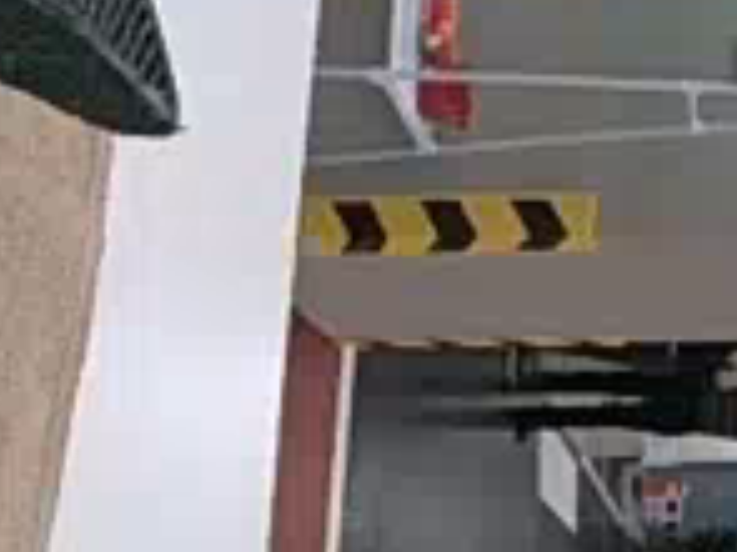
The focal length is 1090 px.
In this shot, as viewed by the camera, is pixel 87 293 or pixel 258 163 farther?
pixel 258 163

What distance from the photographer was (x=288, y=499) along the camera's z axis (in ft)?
9.283

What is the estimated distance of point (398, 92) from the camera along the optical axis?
2.044 metres

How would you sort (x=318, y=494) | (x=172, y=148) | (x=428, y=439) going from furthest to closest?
(x=428, y=439)
(x=318, y=494)
(x=172, y=148)

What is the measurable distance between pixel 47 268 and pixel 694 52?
2074mm

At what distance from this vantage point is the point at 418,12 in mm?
2150

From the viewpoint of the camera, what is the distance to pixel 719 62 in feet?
7.286

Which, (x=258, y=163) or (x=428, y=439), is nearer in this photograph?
(x=258, y=163)

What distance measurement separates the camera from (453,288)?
100.62 inches

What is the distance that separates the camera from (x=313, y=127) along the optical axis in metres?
2.390

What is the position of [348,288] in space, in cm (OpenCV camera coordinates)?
(-3.6, 3.3, 262.4)

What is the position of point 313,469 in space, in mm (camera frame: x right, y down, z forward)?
(-140, 527, 3019)

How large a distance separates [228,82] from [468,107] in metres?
1.644

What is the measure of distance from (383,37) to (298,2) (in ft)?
6.083

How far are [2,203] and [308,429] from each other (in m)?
2.673

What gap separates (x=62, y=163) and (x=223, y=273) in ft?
0.496

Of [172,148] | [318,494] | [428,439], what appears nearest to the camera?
[172,148]

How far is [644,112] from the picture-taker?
2226 mm

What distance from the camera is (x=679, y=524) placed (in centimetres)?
1213.6

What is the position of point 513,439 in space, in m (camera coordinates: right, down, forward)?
(0.796, 0.891, 5.890)

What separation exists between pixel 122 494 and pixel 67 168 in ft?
0.427

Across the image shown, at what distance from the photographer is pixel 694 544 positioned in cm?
1195.4
